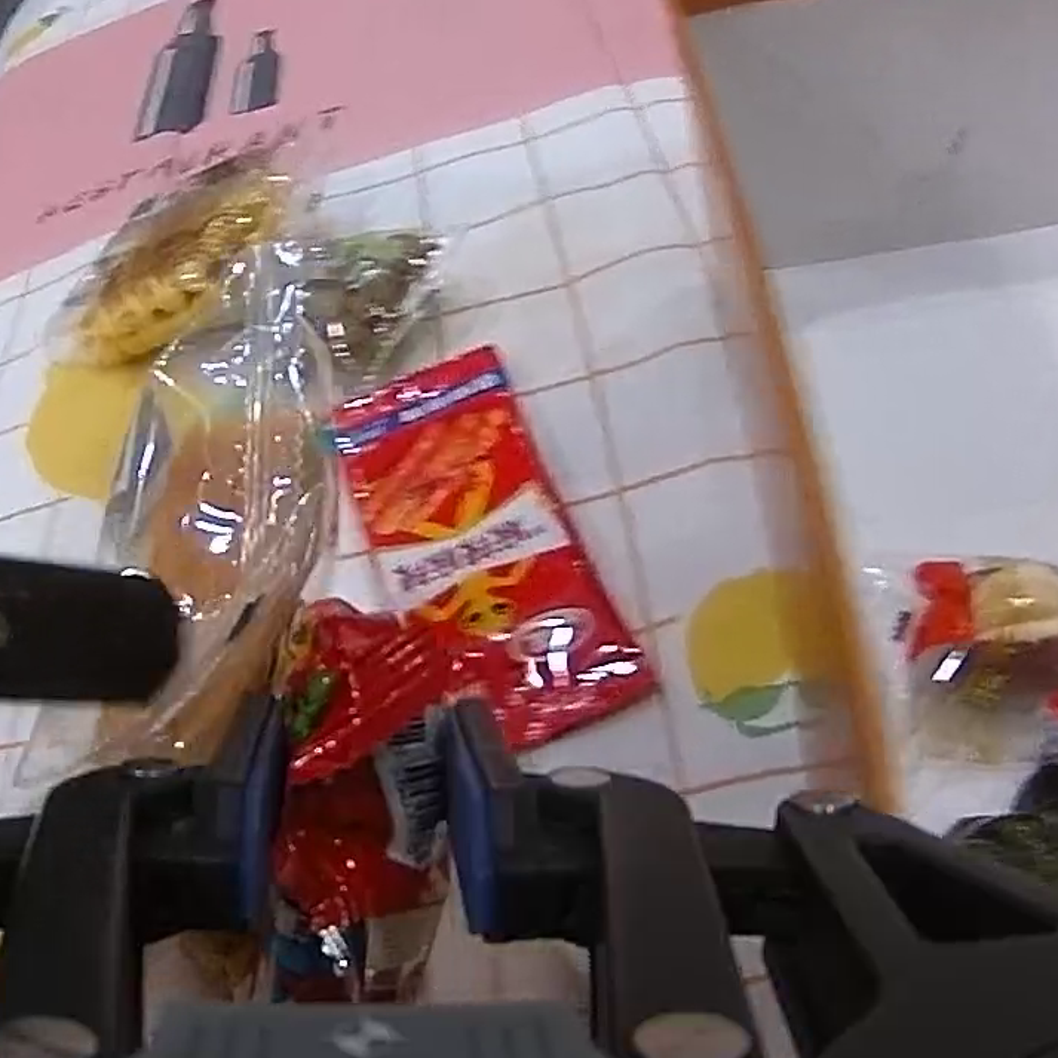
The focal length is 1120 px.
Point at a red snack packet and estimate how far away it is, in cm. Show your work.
Pixel: (472, 534)
Endpoints: (394, 600), (565, 515)
Apparent span = √((565 - 394)² + (600 - 515)²) = 191 px
True span ≈ 5.4 cm
Depth = focal length × true span / apparent span = 1120 × 5.4 / 191 = 31.7 cm
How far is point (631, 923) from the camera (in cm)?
7.0
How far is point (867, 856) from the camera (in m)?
0.078
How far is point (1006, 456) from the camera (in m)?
0.279
